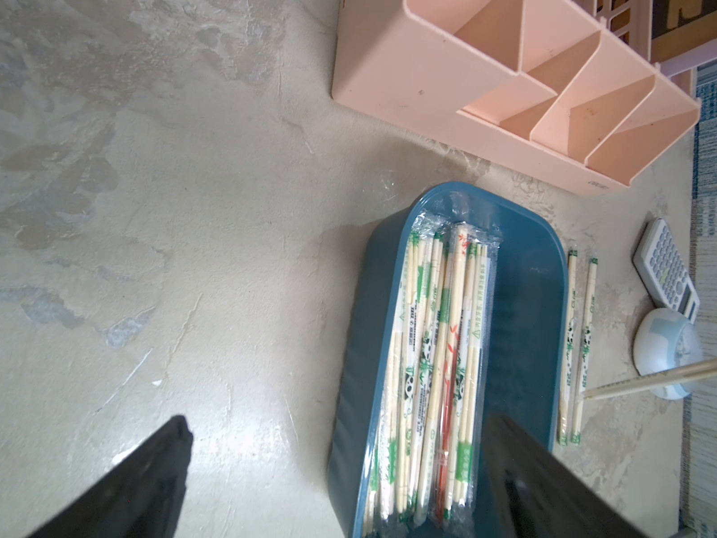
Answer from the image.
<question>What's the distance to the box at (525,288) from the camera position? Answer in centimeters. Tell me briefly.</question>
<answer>The box at (525,288) sits 26 centimeters from the camera.</answer>
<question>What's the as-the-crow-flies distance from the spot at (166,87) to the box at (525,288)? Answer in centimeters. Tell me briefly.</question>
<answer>The straight-line distance between the spot at (166,87) and the box at (525,288) is 30 centimeters.</answer>
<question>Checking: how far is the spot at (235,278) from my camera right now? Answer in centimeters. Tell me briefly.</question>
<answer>The z-distance from the camera to the spot at (235,278) is 19 centimeters.</answer>
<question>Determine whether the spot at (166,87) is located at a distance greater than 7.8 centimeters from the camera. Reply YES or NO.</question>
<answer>YES</answer>
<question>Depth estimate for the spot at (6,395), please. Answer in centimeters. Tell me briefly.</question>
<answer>The spot at (6,395) lies at roughly 14 centimeters from the camera.</answer>
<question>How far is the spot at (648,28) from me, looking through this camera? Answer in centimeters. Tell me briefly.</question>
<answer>The range from the camera to the spot at (648,28) is 25 centimeters.</answer>
